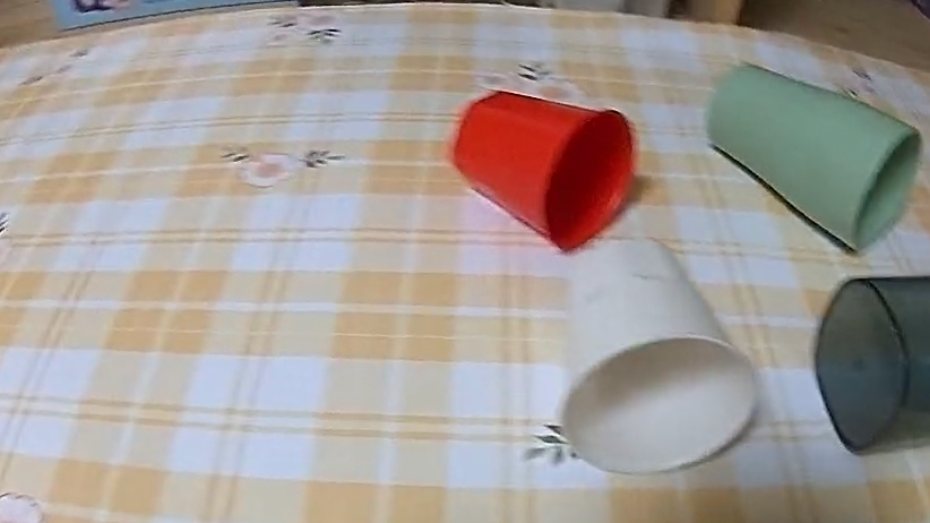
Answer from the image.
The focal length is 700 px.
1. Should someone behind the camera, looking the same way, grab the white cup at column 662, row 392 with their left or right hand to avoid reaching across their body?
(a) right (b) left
(a)
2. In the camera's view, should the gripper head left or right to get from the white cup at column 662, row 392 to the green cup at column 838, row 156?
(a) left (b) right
(b)
